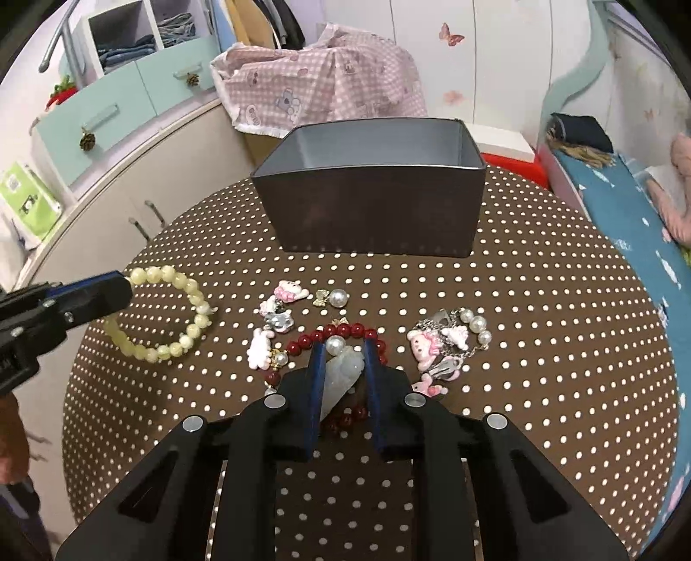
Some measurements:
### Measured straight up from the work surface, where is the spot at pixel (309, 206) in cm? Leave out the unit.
4.3

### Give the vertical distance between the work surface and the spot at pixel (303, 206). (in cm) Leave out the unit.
4.3

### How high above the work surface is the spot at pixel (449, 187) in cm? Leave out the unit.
5.7

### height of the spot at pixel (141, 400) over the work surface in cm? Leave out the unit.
0.0

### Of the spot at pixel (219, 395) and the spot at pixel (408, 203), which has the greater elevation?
spot at pixel (408, 203)

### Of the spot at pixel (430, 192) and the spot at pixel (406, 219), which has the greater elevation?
spot at pixel (430, 192)

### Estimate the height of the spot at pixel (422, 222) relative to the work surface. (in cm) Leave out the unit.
3.0

